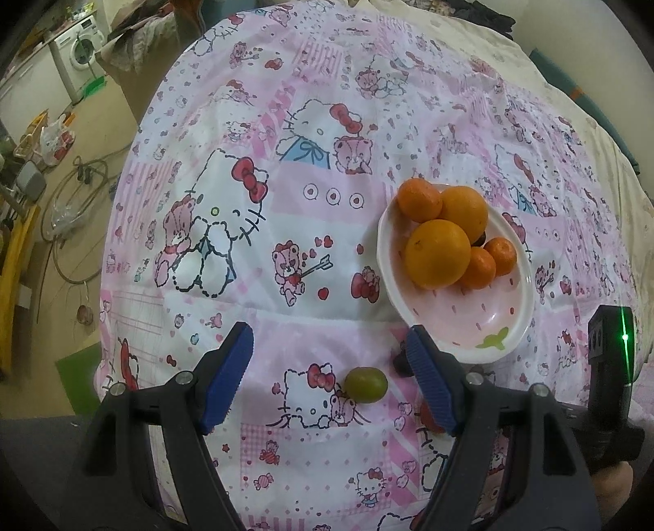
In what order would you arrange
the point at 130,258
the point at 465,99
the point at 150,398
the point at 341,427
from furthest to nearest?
the point at 465,99 > the point at 130,258 > the point at 341,427 > the point at 150,398

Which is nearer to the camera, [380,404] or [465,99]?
[380,404]

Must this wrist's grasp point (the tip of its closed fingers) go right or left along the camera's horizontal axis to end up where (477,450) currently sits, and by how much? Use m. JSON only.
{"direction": "right", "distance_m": 0.037}

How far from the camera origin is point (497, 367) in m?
0.20

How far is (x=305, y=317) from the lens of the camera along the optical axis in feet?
0.65

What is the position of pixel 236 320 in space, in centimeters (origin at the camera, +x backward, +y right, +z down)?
(-17.5, -6.9, 4.3)

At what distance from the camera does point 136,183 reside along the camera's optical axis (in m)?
0.22

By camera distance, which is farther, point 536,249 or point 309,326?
point 536,249

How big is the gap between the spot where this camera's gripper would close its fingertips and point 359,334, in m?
0.08

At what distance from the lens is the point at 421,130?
29.2 centimetres

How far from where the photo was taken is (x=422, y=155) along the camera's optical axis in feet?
0.91

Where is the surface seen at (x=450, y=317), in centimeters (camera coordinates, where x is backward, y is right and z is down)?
(-21.7, 11.7, 5.3)

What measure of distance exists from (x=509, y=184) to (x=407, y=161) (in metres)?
0.18

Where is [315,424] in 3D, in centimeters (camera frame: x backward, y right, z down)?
(-16.0, -1.0, 12.1)

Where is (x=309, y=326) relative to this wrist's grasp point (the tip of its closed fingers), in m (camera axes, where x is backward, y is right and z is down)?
(-0.064, -0.015, 0.016)

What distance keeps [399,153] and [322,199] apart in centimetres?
12.1

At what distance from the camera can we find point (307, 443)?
5.98 inches

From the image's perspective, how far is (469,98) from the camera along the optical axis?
0.36 m

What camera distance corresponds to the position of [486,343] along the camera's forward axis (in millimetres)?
195

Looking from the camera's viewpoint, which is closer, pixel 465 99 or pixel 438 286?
pixel 438 286

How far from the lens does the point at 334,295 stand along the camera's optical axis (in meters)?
0.21

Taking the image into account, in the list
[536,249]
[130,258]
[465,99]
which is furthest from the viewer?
[465,99]

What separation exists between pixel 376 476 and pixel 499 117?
586 millimetres

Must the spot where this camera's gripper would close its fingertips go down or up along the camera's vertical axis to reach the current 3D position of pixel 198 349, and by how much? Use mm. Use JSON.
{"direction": "down", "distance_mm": 28}

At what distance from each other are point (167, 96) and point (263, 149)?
17.7cm

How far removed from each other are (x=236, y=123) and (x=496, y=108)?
0.49 m
